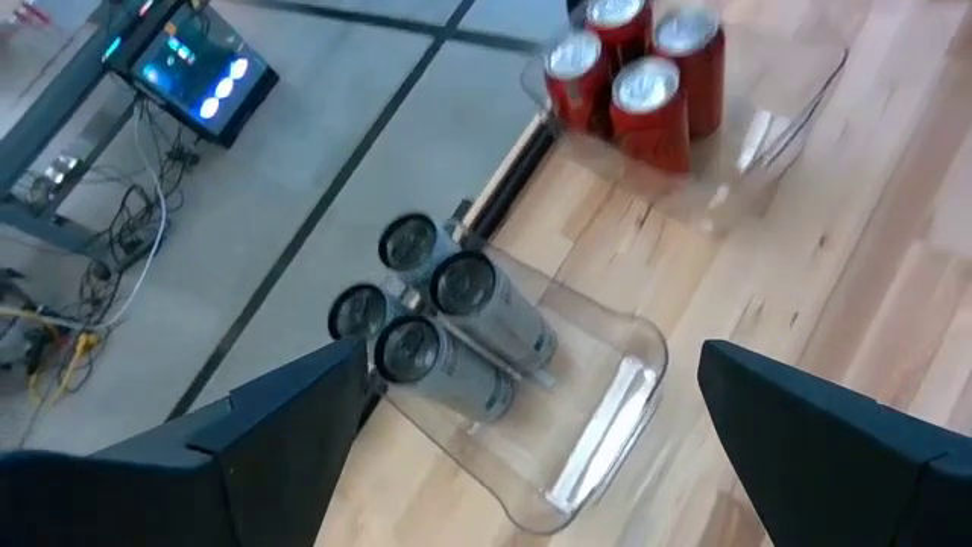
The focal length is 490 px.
A vertical line sweeps across the photo from right to left. Which does it reach last, the red can at (649,119) or the grey can at (477,298)?
A. the grey can
B. the red can
-> A. the grey can
Of left or right, which half of the picture lacks the red can at (649,119)?
A. right
B. left
-> B. left
If the items were listed from top to bottom as they appear in the image, would the grey can at (477,298) come after the red can at (649,119)?
A. yes
B. no
-> A. yes
